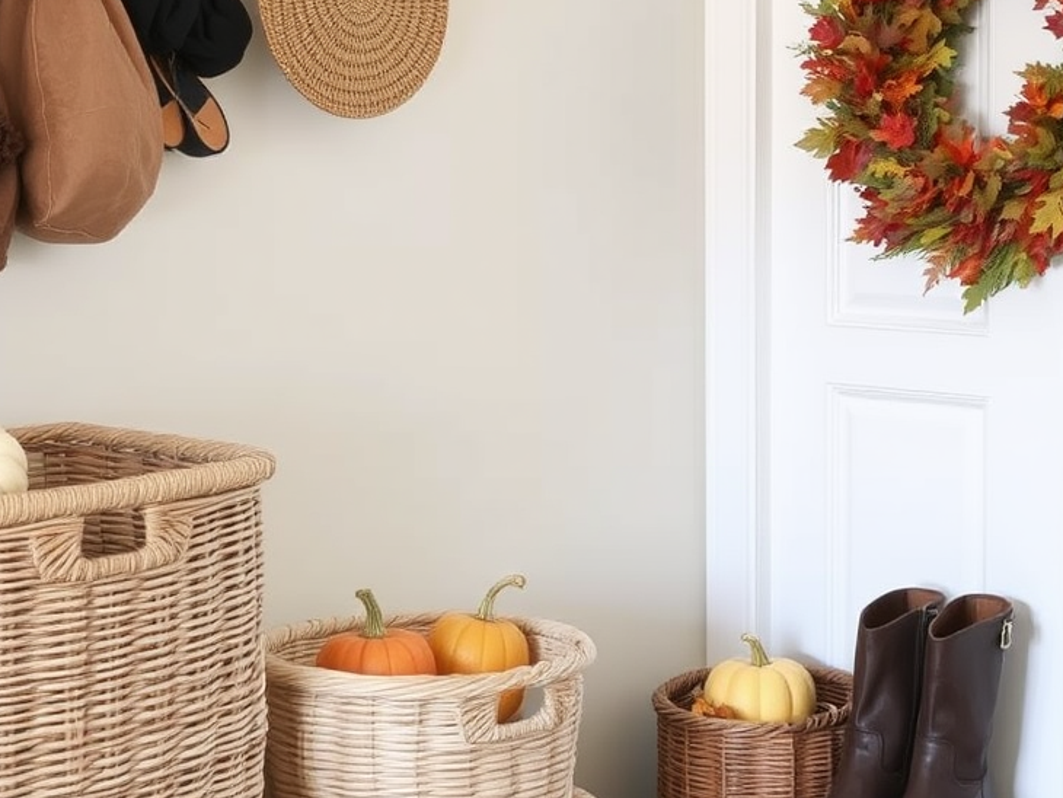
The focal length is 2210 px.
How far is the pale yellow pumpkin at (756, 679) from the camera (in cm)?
268.4
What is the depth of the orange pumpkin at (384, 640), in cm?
220.3
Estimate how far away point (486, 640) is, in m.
2.229
